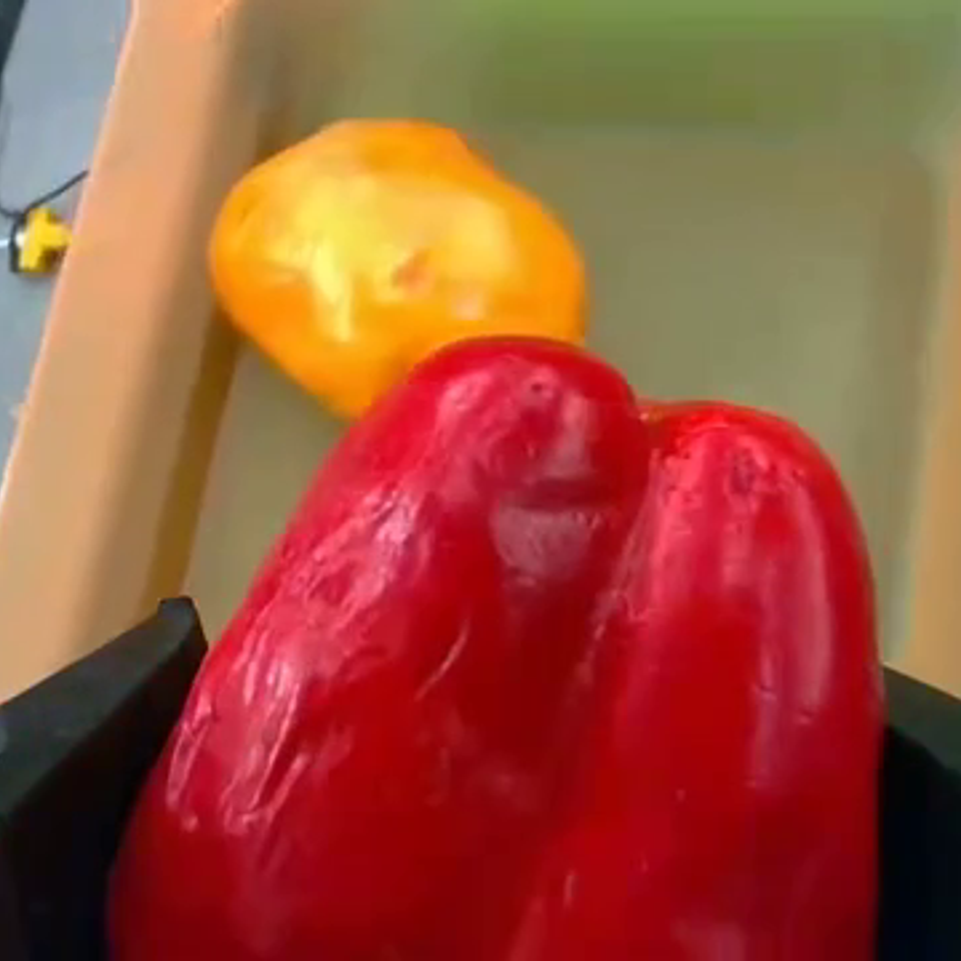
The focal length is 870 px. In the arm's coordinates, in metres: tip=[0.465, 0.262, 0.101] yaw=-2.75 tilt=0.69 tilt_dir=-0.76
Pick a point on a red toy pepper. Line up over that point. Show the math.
Red toy pepper: at (545, 666)
Spot straight below the gripper: (458, 639)
Gap right in the picture ≈ 0.015 m
Gap up in the picture ≈ -0.006 m
Picture right, in the arm's axes = (cos(yaw), sin(yaw)) = (cos(-2.75), sin(-2.75)) = (-0.924, -0.382)
Picture up, in the arm's axes = (-sin(yaw), cos(yaw)) = (0.382, -0.924)
Move = gap right × picture right + gap up × picture up = 0.015 × (-0.924, -0.382) + (-0.006) × (0.382, -0.924) = (-0.016, 0.000) m
Target = tip + move = (0.465, 0.262) + (-0.016, 0.000) = (0.449, 0.262) m
Distance to move = √((-0.016)² + 0.000²) = 0.016 m
Already lined up (within 0.02 m)? 0.016 < 0.02, so yes
